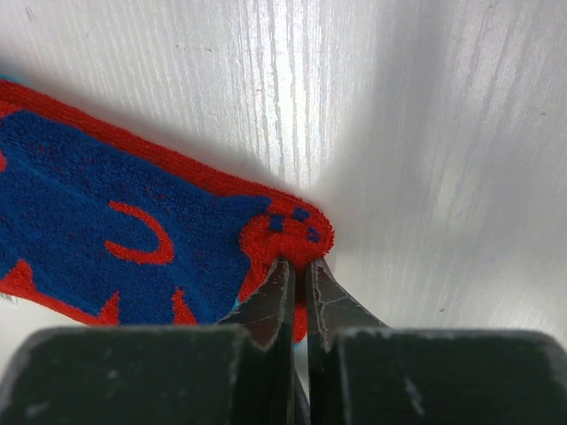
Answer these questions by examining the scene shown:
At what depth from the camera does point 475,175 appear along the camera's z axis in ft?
0.394

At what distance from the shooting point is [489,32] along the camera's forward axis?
0.098m

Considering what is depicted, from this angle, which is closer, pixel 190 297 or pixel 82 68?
pixel 82 68

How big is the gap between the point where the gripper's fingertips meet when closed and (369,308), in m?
0.043

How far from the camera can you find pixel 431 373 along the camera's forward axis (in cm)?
3.1

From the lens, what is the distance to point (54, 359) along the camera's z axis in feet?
0.112

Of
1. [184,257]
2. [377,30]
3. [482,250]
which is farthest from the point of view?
[184,257]

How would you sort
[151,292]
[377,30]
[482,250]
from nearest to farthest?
1. [377,30]
2. [482,250]
3. [151,292]

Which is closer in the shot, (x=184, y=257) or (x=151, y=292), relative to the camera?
(x=184, y=257)

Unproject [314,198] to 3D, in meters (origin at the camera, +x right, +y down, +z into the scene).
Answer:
(0.012, -0.005, 0.142)

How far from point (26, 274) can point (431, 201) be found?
19.6 centimetres

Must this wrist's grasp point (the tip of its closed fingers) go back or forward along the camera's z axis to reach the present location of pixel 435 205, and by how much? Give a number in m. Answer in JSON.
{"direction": "back", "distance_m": 0.019}

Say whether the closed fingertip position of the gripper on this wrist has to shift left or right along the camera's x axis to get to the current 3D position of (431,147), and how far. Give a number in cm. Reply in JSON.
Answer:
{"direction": "right", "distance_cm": 4.0}

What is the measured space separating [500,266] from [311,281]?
0.254ft

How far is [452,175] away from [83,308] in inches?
7.41

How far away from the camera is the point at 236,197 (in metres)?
0.144

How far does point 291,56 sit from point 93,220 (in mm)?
109

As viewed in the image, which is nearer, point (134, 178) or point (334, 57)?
point (334, 57)

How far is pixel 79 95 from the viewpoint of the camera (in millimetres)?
144

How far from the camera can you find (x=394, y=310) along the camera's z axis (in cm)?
16.3

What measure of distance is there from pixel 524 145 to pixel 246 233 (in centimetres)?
9.9

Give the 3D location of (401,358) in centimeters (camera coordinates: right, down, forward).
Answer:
(1.0, 1.3, 3.2)

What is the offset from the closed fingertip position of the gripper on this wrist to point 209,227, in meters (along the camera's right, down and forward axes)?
(-0.036, -0.012, 0.003)

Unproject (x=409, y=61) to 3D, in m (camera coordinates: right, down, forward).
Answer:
(0.036, -0.043, 0.107)

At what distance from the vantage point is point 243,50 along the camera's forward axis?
0.388 ft

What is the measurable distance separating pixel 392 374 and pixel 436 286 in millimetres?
130

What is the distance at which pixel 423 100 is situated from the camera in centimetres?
11.2
